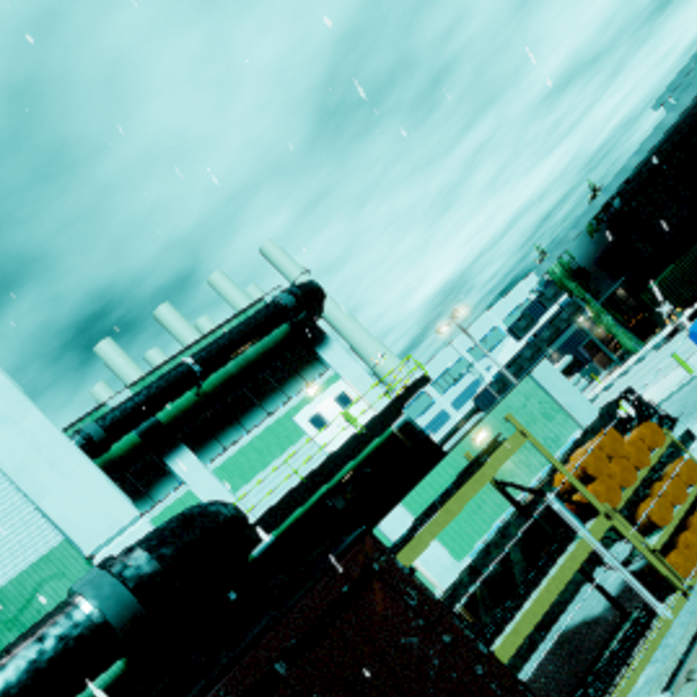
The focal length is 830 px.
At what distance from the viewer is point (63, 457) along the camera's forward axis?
41.2 ft

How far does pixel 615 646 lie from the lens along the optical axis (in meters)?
14.7

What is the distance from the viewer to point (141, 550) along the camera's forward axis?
424 inches

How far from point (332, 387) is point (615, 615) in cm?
1866

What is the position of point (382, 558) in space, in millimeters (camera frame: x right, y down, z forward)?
(351, 2061, 7814)

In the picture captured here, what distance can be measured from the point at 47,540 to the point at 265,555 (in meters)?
15.5

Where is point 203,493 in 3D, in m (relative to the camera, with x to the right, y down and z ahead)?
(-5.06, 5.38, 29.82)

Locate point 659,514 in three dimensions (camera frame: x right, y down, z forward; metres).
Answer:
(6.03, 3.24, 15.24)

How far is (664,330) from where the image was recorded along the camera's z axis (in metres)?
62.7

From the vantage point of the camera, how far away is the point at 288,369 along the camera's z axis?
3411 centimetres

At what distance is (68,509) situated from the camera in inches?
478

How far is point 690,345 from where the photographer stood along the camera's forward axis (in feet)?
147

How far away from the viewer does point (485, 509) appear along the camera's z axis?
78.5ft

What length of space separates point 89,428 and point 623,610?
18952 mm

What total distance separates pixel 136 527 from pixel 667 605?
31.1 ft

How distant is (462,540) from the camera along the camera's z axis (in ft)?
75.9
